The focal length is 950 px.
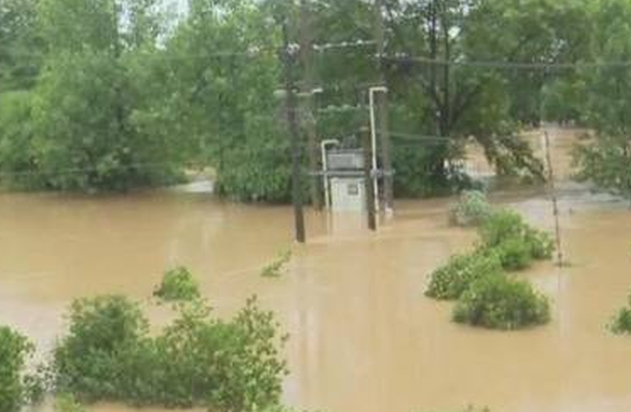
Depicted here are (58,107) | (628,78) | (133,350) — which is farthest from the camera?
(58,107)

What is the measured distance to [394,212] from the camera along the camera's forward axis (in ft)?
91.4

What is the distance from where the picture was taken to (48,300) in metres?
17.3

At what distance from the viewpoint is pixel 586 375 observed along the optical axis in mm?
11130

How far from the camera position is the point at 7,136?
3985 centimetres

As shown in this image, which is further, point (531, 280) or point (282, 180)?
point (282, 180)

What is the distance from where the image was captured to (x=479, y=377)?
36.8 ft

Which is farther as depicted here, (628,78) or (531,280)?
(628,78)

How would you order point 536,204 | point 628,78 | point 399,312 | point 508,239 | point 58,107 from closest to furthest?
point 399,312 < point 508,239 < point 628,78 < point 536,204 < point 58,107

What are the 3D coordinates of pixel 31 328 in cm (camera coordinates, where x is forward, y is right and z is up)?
(1504, -450, -193)

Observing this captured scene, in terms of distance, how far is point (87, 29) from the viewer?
35.8m

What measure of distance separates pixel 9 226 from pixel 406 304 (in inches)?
692

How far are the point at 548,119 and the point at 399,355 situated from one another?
27850 millimetres

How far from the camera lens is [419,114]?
3239 centimetres

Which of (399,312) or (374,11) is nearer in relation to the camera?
(399,312)

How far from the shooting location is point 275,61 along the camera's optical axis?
32.0 m

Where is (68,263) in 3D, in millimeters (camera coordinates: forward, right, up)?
(21466, -5581, -1304)

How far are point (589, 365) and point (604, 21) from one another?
51.5 feet

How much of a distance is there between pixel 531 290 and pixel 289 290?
5043 millimetres

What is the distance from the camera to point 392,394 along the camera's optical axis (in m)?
10.7

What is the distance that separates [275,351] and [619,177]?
55.9ft

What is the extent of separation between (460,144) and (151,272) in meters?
15.2

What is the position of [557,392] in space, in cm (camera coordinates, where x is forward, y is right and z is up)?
(1055, 270, -209)
